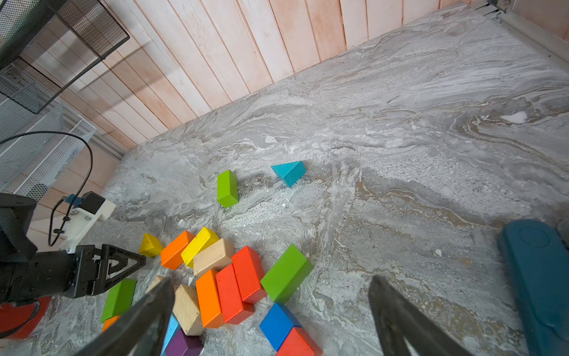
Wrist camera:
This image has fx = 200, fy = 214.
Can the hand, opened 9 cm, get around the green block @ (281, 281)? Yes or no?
yes
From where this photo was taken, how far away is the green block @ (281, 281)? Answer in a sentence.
The green block @ (281, 281) has a depth from the camera of 24.0 cm.
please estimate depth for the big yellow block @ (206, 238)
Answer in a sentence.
The estimated depth of the big yellow block @ (206, 238) from the camera is 33.3 cm.
